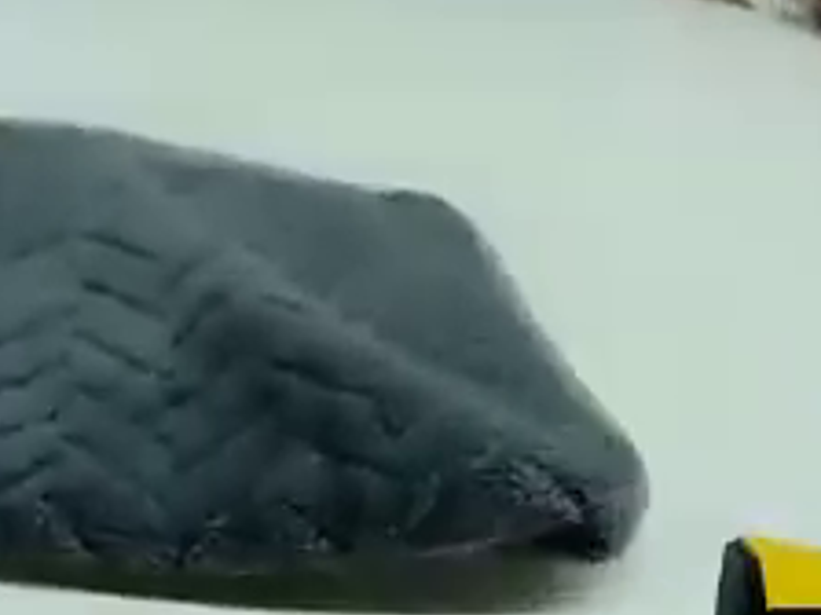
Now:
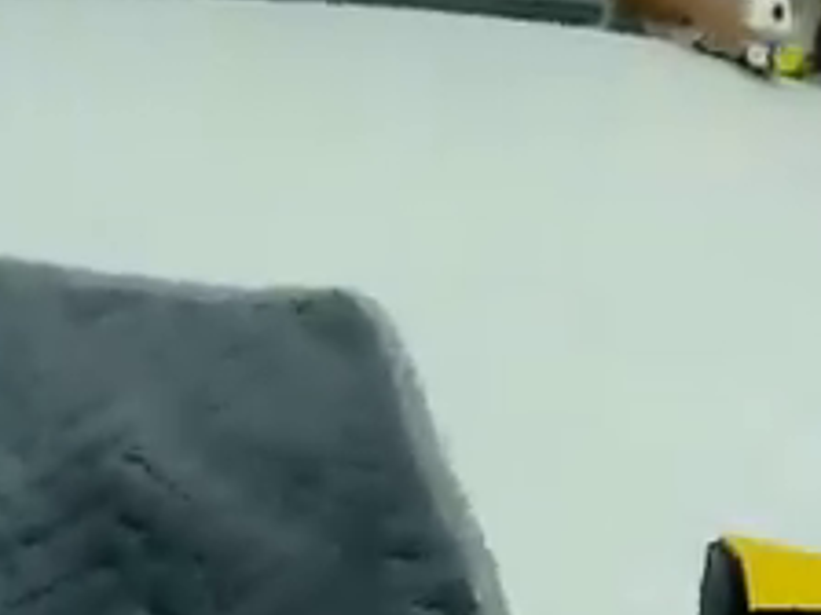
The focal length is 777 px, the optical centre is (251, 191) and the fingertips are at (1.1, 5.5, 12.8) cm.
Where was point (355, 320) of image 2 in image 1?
[443, 214]
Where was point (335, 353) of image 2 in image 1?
[431, 240]
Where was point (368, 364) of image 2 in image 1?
[465, 252]
